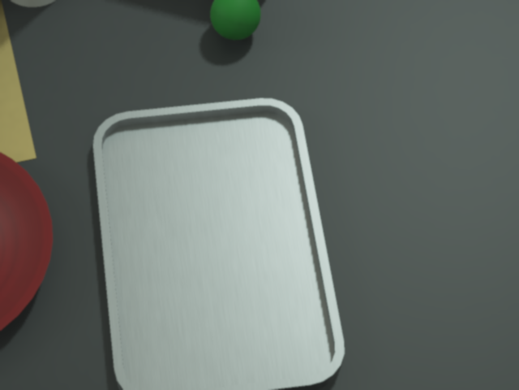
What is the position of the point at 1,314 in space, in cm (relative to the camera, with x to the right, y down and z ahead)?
(-19.1, 8.8, 102.6)

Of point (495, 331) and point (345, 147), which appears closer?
point (495, 331)

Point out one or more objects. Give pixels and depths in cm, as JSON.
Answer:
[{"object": "tray", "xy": [215, 250], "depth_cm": 107.4}]

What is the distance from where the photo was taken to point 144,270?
106.3 cm

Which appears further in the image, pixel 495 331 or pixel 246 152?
pixel 246 152

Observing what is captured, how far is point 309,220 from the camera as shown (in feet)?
3.579

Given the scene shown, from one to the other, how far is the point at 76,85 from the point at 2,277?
7.53 inches

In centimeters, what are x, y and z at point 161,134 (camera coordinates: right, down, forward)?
(-8.0, -4.9, 113.0)

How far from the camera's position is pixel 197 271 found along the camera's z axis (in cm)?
106.4

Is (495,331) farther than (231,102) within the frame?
No

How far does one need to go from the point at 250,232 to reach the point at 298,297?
0.221 feet

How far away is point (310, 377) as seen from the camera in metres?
1.010

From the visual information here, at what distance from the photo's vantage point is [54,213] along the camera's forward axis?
1091mm

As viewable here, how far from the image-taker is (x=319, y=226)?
42.40 inches

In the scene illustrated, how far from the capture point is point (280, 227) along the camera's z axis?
1.087 meters

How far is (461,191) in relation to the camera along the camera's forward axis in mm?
1113

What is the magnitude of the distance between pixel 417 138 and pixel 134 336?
28.9cm

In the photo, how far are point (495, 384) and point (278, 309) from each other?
17.0 centimetres
